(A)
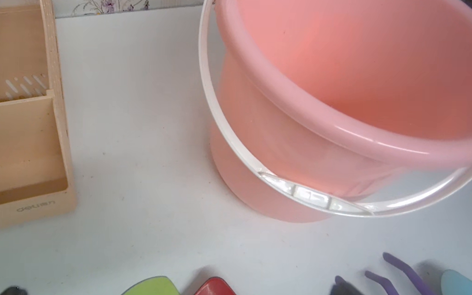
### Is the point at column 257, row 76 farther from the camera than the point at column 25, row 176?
No.

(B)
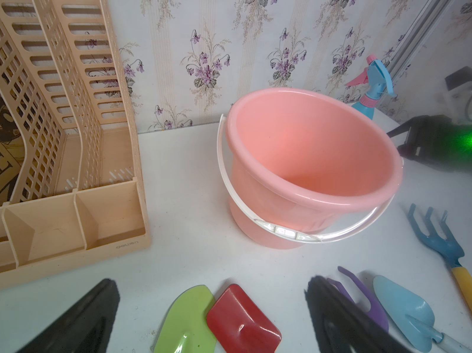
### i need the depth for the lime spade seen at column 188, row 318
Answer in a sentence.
Looking through the camera, the lime spade seen at column 188, row 318 is about 10.5 inches away.

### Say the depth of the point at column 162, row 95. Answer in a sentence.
The distance between the camera and the point at column 162, row 95 comes out to 18.7 inches.

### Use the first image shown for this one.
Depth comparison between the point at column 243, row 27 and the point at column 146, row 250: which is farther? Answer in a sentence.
Comparing the point at column 146, row 250 and the point at column 243, row 27, the more distant object is the point at column 146, row 250.

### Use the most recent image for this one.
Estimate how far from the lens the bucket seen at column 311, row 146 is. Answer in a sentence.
The distance from the camera to the bucket seen at column 311, row 146 is 14.7 inches.

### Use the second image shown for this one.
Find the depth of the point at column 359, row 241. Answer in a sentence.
As far as I can tell, the point at column 359, row 241 is 15.6 inches from the camera.

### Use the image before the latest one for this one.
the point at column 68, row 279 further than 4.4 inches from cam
Yes.

